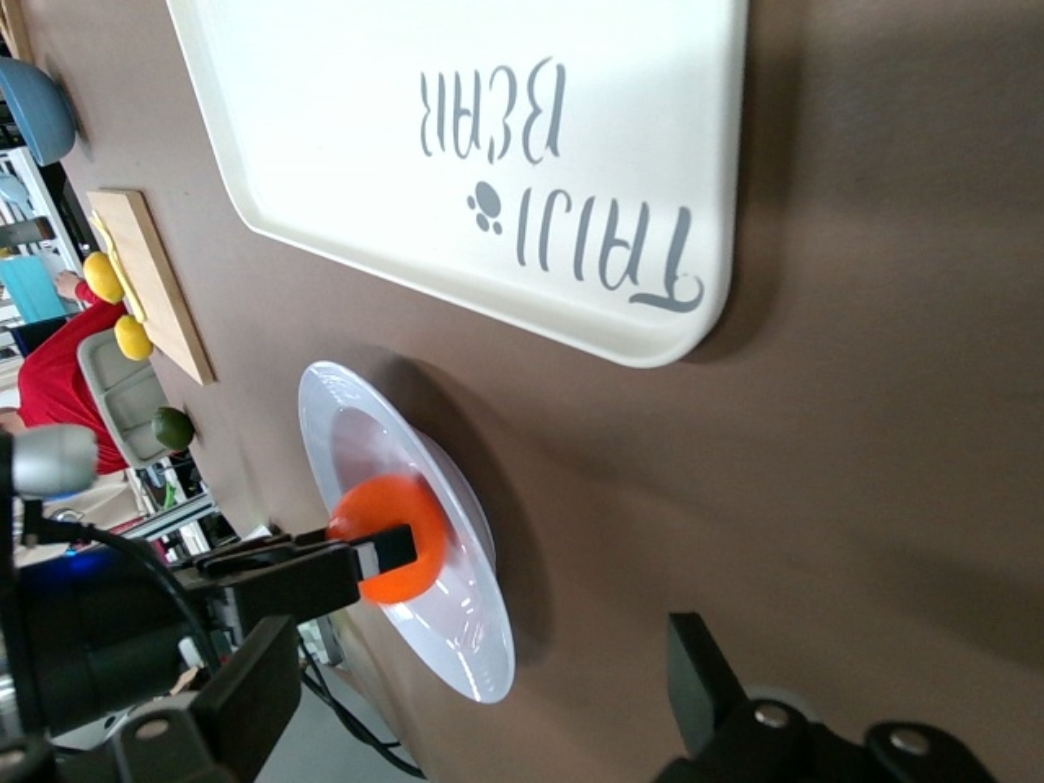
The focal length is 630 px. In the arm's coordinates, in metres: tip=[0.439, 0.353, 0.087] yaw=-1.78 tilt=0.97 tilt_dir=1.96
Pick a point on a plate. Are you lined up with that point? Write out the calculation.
Plate: pixel (465, 620)
Spot straight below the gripper: (693, 475)
Gap right in the image ≈ -0.120 m
Gap up in the image ≈ -0.185 m
Image right, in the arm's axes = (cos(yaw), sin(yaw)) = (cos(-1.78), sin(-1.78)) = (-0.208, -0.978)
Image up, in the arm's axes = (-sin(yaw), cos(yaw)) = (0.978, -0.208)
Move = gap right · image right + gap up · image up = -0.120 · (-0.208, -0.978) + (-0.185) · (0.978, -0.208) = (-0.156, 0.156) m
Target = tip + move = (0.439, 0.353) + (-0.156, 0.156) = (0.283, 0.509) m
Length of the move = √((-0.156)² + 0.156²) = 0.221 m
Lined up (within 0.02 m)? 0.221 ≥ 0.02, so no
